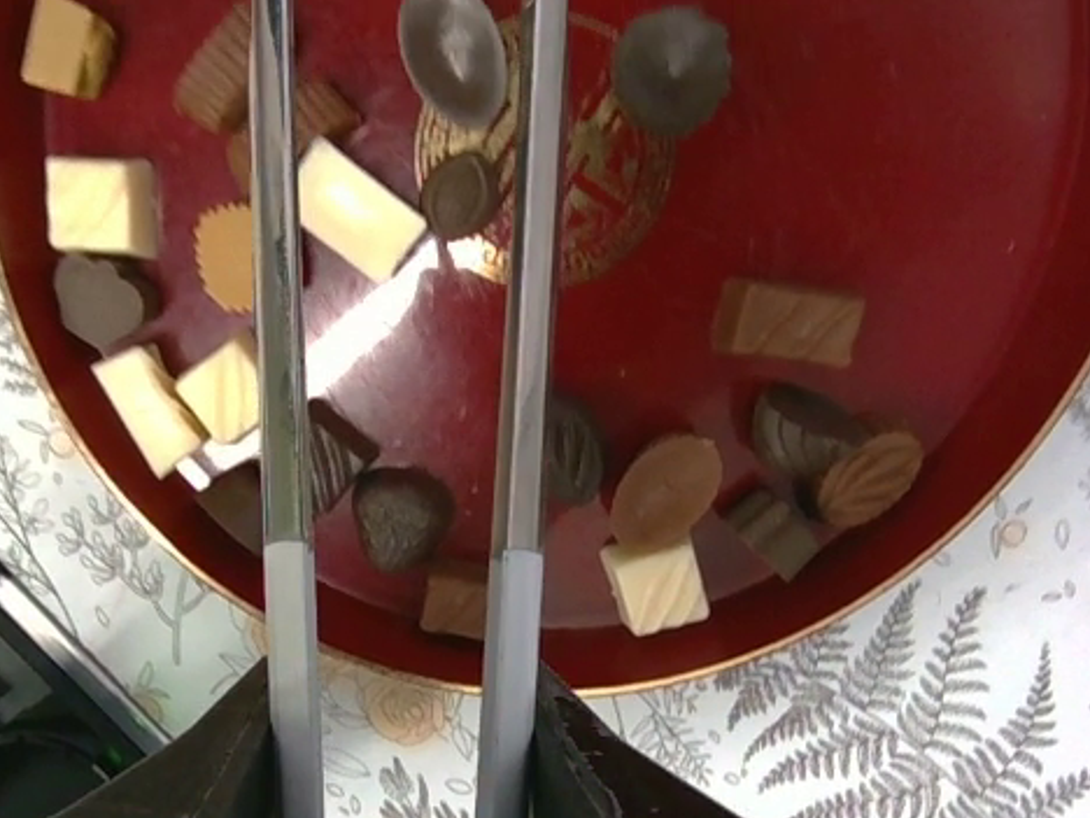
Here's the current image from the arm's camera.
Edge to edge, the cream cube at [101, 213] spans 1.1 inches.
The range from the camera to the red plate is 10.6 inches.
Measured from the camera, the cream cube at [101, 213] is 10.8 inches away.
